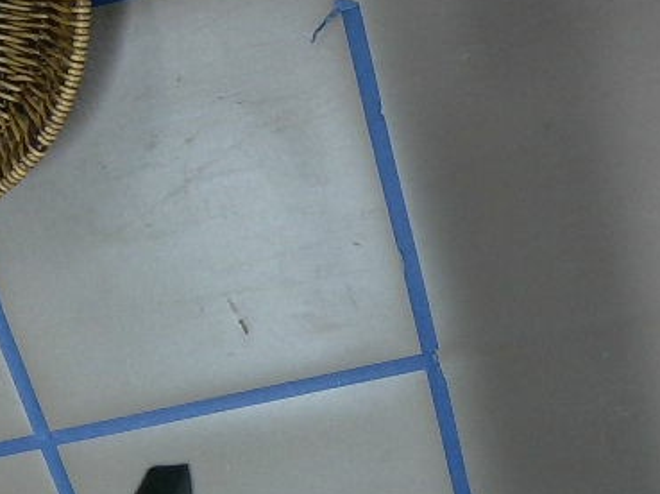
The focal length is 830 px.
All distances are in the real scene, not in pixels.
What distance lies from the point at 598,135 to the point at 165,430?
0.296 metres

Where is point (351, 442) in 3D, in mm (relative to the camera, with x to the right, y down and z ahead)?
(13, 114, 488)

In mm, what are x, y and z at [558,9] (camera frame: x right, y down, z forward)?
(114, -118, 404)

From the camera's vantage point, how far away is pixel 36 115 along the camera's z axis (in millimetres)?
416

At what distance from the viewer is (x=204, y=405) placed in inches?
19.13

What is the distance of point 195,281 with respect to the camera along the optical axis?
462 millimetres

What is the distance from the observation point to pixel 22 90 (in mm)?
425

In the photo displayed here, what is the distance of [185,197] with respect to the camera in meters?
0.446

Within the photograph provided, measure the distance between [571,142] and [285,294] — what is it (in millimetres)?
174

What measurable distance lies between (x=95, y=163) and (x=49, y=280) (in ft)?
0.241

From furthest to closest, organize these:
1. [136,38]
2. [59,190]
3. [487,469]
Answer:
[487,469] > [59,190] > [136,38]

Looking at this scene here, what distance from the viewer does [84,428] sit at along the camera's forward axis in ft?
1.624

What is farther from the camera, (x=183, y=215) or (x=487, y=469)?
(x=487, y=469)

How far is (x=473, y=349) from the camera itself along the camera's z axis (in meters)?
0.464

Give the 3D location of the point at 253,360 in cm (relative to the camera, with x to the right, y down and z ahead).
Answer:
(-4.3, 6.4, 47.5)

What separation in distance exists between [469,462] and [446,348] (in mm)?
75

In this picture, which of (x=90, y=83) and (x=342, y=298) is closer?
(x=90, y=83)

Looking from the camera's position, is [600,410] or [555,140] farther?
[600,410]

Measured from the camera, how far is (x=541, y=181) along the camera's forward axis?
43.2 cm

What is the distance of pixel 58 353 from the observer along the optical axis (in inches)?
18.92

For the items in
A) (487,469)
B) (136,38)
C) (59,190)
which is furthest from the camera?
(487,469)

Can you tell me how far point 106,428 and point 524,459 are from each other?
9.66 inches

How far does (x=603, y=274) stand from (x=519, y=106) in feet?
0.343
